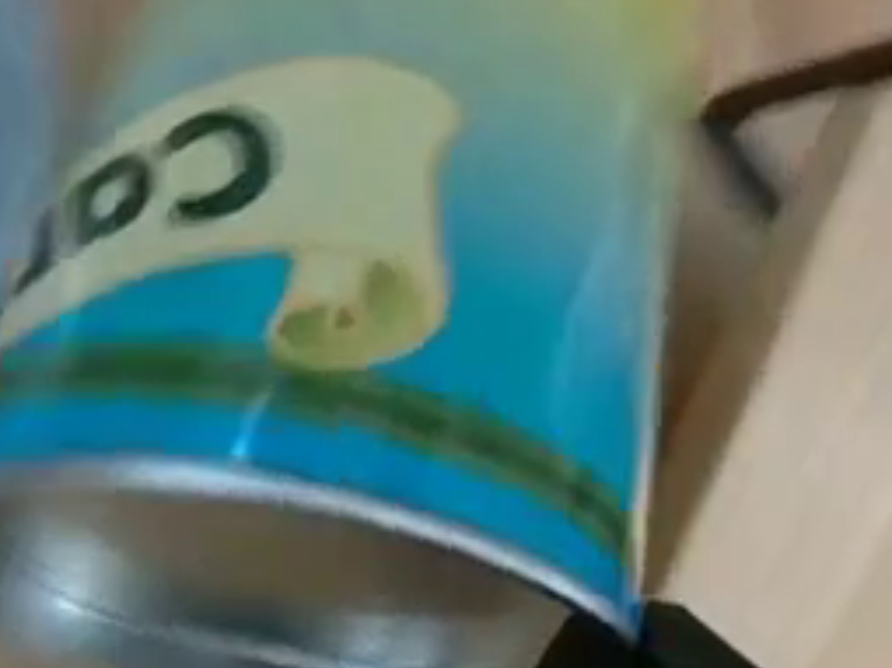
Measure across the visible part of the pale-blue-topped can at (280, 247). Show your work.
Real size ≈ 5.8 cm
Edges: (44, 224), (664, 286)
Apparent size = √((664 - 44)² + (286 - 224)²) = 623 px
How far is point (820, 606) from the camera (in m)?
0.183
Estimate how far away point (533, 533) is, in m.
0.090
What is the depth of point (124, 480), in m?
0.082
